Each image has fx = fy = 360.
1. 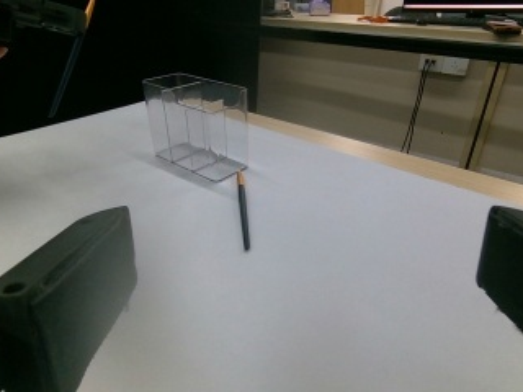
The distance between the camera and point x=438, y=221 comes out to 34.6 cm.
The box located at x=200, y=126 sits 39.5 cm from the camera.
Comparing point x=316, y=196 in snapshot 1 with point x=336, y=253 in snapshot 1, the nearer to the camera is point x=336, y=253 in snapshot 1.
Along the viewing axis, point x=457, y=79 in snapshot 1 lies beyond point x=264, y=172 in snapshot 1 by 87.3 cm.
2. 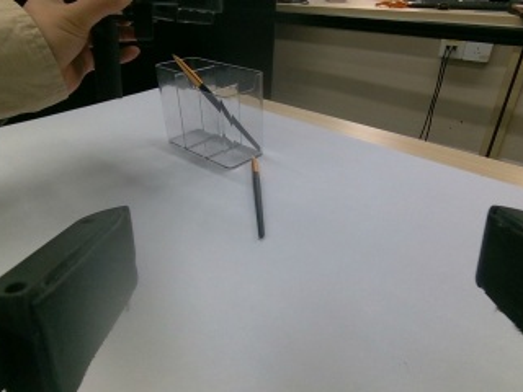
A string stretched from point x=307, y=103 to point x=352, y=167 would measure 144.9 cm.
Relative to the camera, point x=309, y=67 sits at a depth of 169.1 cm.
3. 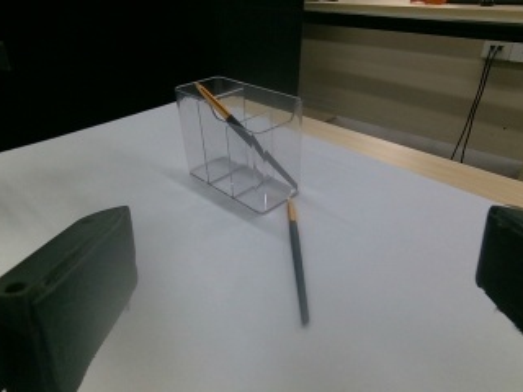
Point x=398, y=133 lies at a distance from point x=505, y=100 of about 41.8 cm.
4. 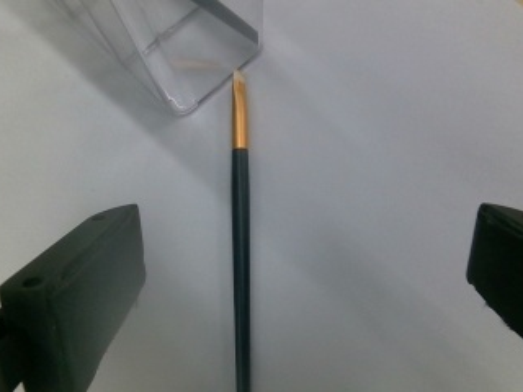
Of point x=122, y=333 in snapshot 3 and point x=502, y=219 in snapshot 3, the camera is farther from point x=122, y=333 in snapshot 3.
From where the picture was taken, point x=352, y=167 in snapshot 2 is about 40.9 cm away.
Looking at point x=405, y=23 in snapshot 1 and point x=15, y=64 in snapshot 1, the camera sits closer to point x=15, y=64 in snapshot 1.
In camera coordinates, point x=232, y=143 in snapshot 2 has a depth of 40.2 cm.
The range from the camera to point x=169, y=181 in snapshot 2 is 39.0 cm.
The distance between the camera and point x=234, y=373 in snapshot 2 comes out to 20.2 cm.
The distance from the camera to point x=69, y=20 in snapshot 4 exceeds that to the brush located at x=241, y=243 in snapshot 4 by 3.3 cm.
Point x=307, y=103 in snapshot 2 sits 178.6 cm from the camera.
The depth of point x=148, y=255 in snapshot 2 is 28.9 cm.
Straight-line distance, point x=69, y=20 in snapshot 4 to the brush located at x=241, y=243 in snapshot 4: 14.5 cm.
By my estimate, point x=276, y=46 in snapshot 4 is 17.8 cm from the camera.
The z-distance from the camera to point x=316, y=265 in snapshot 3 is 28.1 cm.
